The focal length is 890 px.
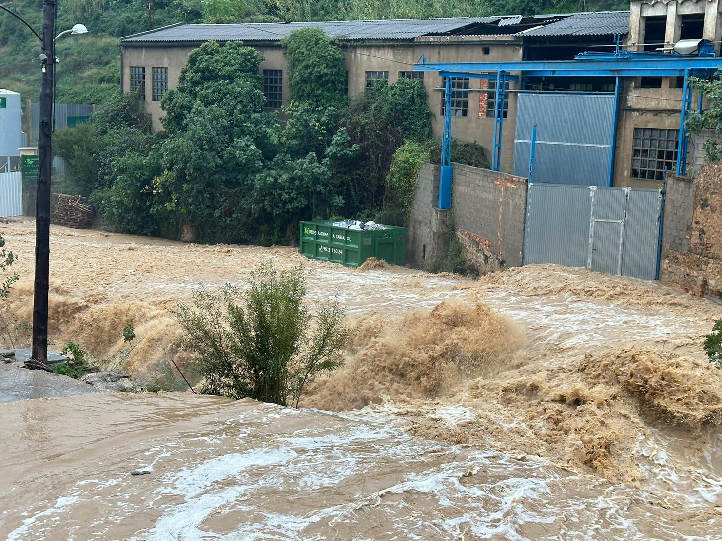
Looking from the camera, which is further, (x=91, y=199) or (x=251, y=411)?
(x=91, y=199)

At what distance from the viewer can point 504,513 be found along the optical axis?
34.9 feet

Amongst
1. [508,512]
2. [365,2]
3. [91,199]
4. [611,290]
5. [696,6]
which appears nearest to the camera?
[508,512]

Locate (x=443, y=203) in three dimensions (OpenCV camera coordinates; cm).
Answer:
(258, -211, 2772)

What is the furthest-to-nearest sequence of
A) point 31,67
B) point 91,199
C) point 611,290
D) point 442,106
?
1. point 31,67
2. point 91,199
3. point 442,106
4. point 611,290

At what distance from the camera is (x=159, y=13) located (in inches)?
2276

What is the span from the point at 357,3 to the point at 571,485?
41251 millimetres

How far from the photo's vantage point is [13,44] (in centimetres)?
6275

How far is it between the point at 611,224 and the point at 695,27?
8.50 meters

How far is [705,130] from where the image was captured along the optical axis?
19.7m

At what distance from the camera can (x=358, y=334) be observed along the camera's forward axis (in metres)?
18.9

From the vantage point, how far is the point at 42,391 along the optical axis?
47.8 feet

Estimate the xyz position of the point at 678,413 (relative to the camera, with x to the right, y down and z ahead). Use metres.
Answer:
(4.85, 2.19, 13.57)

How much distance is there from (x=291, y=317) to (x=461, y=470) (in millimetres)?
4092

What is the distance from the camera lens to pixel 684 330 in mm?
17219

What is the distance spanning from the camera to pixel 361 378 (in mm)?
17316

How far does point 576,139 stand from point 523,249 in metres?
4.56

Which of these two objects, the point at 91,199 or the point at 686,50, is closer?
the point at 686,50

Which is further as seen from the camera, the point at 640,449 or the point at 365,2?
the point at 365,2

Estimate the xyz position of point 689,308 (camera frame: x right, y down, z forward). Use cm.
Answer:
(703, 81, 1898)

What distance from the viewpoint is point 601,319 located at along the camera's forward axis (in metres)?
18.4

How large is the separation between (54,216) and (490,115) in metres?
20.0

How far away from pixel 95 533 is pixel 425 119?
78.4 ft
